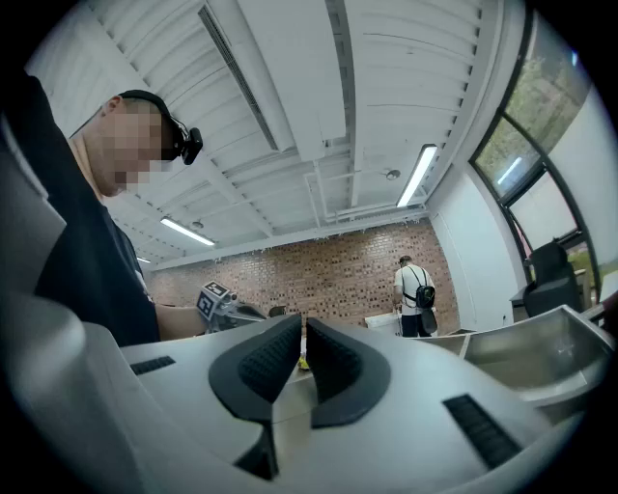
Q1. Check whether the distance from the camera to the spot at x=357, y=132 exceeds 0.5 m. Write 1 for yes and 0 for no.
A1. 1

Q2. What's the distance to the spot at x=441, y=265 from the camera position?
A2. Approximately 2.06 m

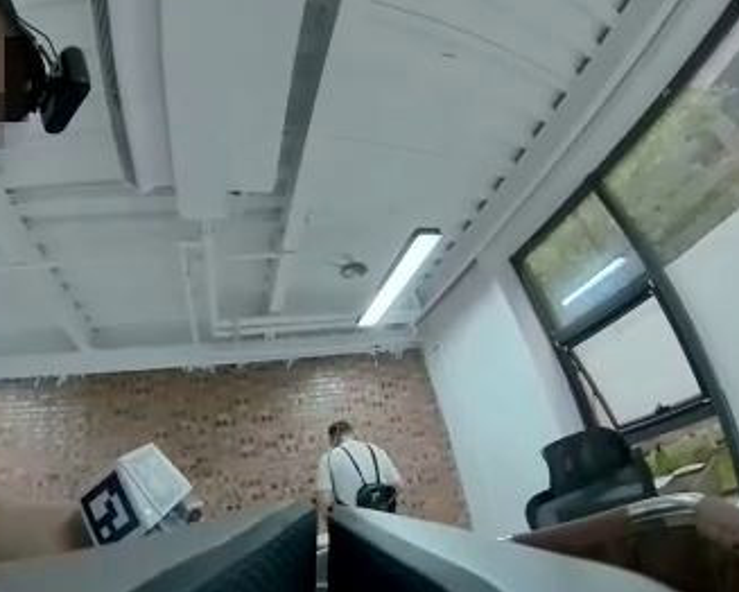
Q3. Check whether the distance from the camera to the spot at x=272, y=333 exceeds 2.2 m. Write 1 for yes and 0 for no.
A3. 1

Q4. What's the distance to the spot at x=491, y=202 from the camera position?
A4. Approximately 2.48 m

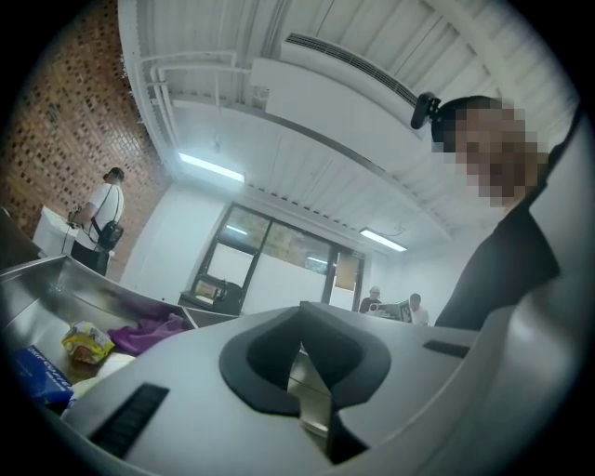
Q5. Check whether the distance from the camera to the spot at x=191, y=184 exceeds 3.8 m. Write 1 for yes and 0 for no.
A5. 0

Q6. What's the distance to the spot at x=364, y=153 from the camera position?
A6. Approximately 1.18 m

